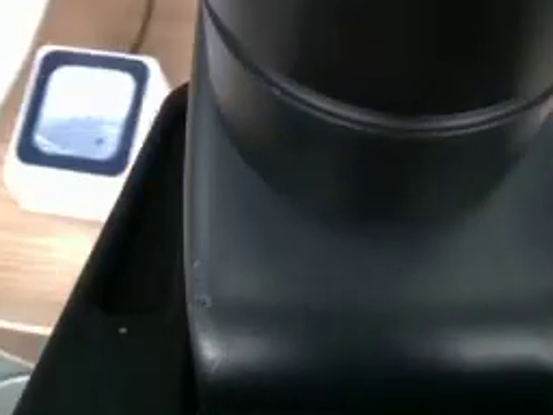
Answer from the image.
Input: How far into the scene is pixel <363, 403>, counting from the camera? Tell me briefly.
Output: Depth: 75 mm.
Input: Pixel <156, 353> and pixel <126, 98>: which of them is farther from the lens? Tell me briefly.
Output: Pixel <126, 98> sits farther back.
Input: Along the viewing direction, how far away is pixel <286, 130>? Tell me briefly.
Output: Estimated at 61 mm.
